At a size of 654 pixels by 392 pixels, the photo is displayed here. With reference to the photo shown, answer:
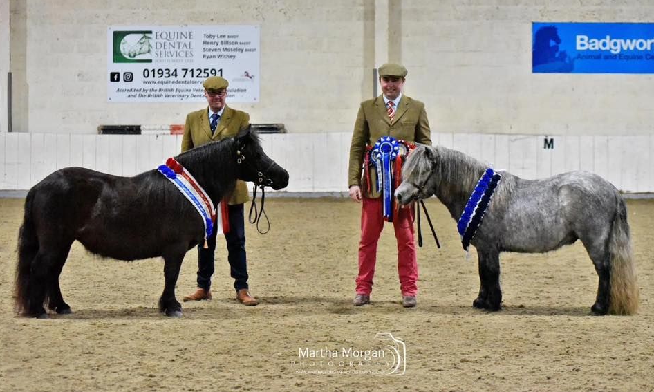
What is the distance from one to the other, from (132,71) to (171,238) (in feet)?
38.7

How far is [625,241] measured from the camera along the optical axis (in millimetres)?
5770

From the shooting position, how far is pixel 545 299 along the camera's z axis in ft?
21.7

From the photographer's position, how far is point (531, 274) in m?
7.90

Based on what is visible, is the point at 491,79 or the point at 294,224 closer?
the point at 294,224

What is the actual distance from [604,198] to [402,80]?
1.64m

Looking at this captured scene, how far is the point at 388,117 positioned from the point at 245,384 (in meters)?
2.70

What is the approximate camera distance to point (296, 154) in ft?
51.5

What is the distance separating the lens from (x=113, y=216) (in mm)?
5612

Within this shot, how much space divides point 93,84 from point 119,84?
1.80 ft

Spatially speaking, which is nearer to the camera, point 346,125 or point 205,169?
point 205,169

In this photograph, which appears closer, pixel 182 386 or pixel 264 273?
pixel 182 386

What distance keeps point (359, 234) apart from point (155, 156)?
6.04m

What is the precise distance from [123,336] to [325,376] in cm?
143

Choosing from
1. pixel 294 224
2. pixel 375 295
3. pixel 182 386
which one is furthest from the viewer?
pixel 294 224

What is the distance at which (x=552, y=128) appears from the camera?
1659cm

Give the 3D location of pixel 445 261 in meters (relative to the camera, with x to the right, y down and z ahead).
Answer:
(1.23, 0.68, 8.82)

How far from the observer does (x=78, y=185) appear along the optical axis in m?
5.57

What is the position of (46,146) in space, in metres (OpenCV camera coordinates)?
(-5.15, -0.90, 15.69)

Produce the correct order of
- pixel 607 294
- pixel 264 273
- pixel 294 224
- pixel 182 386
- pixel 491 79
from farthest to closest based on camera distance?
pixel 491 79
pixel 294 224
pixel 264 273
pixel 607 294
pixel 182 386

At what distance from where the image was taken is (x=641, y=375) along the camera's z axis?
14.2 ft

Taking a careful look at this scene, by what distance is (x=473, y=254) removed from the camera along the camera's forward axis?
9427 millimetres

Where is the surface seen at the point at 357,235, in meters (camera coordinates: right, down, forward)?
(0.38, 0.50, 10.86)
